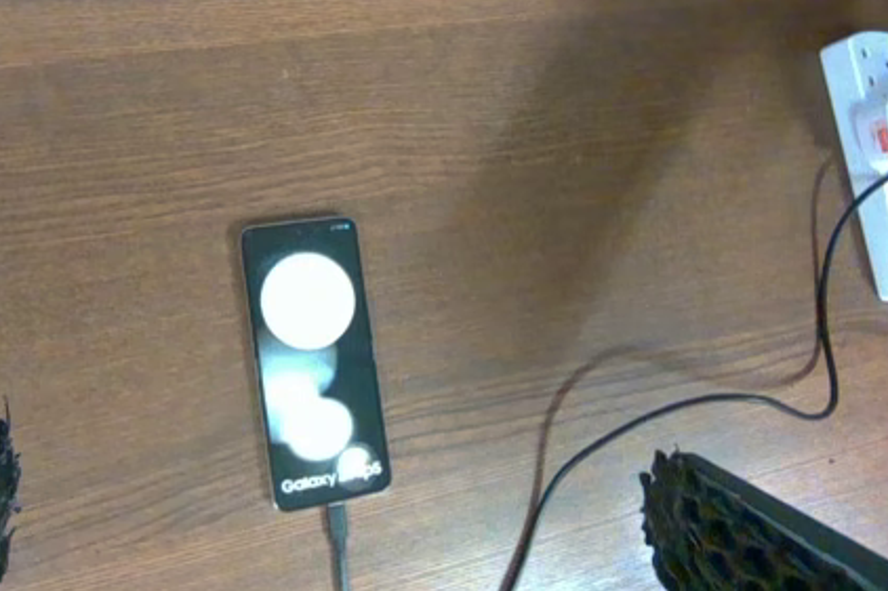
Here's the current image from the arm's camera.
### Would the phone go between two walls 200 millimetres apart?
Yes

### What's the biggest dimension of the phone? No need to be exact. Write numbers in words.
One hundred sixty-four millimetres

### How far back from the lens is the phone? No need to be exact. Write numbers in words.
Four hundred seven millimetres

